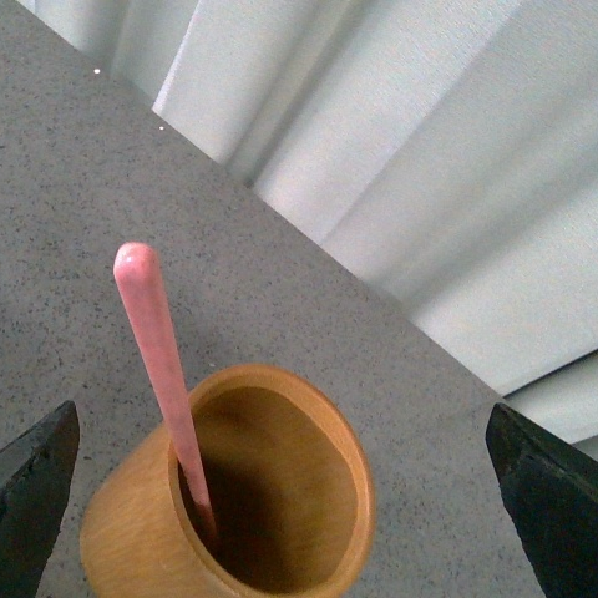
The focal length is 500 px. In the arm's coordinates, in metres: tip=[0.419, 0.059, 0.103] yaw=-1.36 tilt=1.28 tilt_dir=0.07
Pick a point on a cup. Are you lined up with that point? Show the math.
Cup: pixel (284, 460)
Where the gripper would land if it went straight down: (164, 517)
Error right in the picture ≈ 0.060 m
Error up in the picture ≈ 0.040 m
Picture right, in the arm's axes = (cos(yaw), sin(yaw)) = (cos(-1.36), sin(-1.36)) = (0.209, -0.978)
Picture up, in the arm's axes = (-sin(yaw), cos(yaw)) = (0.978, 0.209)
Move = error right × picture right + error up × picture up = 0.060 × (0.209, -0.978) + 0.040 × (0.978, 0.209) = (0.052, -0.050) m
Target = tip + move = (0.419, 0.059) + (0.052, -0.050) = (0.471, 0.009) m
Length of the move = √(0.052² + (-0.050)²) = 0.072 m
Lined up (within 0.02 m)? 0.072 ≥ 0.02, so no
